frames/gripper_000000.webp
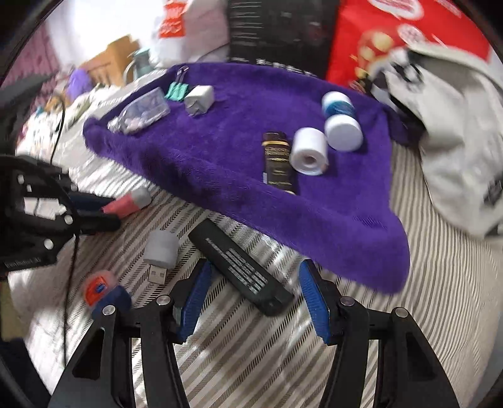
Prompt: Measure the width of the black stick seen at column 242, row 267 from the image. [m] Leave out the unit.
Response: 0.020

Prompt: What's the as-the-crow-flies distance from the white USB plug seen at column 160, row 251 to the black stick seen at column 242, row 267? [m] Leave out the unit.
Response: 0.052

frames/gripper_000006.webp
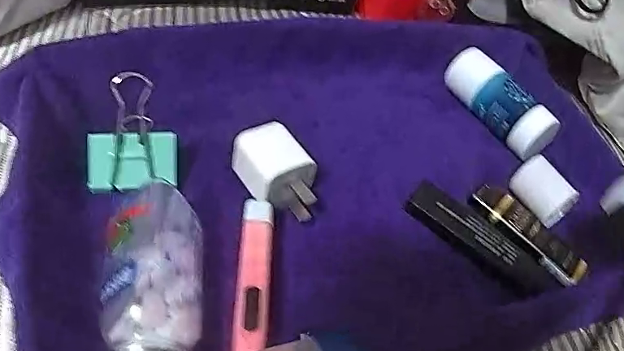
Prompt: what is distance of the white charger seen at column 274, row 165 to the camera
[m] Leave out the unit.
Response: 0.215

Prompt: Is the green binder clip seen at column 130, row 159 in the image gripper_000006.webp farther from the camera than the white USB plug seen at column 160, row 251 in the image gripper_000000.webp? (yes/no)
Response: yes

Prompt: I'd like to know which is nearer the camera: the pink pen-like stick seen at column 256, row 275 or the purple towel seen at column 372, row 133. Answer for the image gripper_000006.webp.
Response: pink pen-like stick

